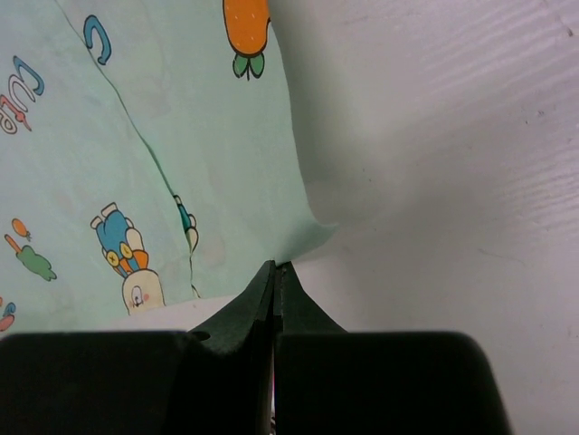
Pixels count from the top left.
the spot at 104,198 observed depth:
0.26 meters
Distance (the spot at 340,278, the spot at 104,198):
0.18 meters
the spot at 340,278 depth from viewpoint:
0.21 meters
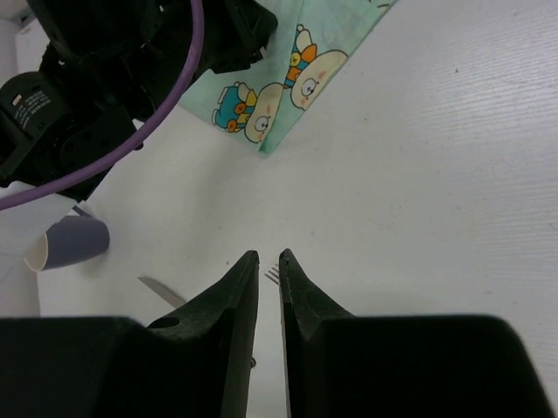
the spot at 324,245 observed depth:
0.36 meters
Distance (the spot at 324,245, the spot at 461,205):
0.14 meters
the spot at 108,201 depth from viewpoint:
0.57 meters
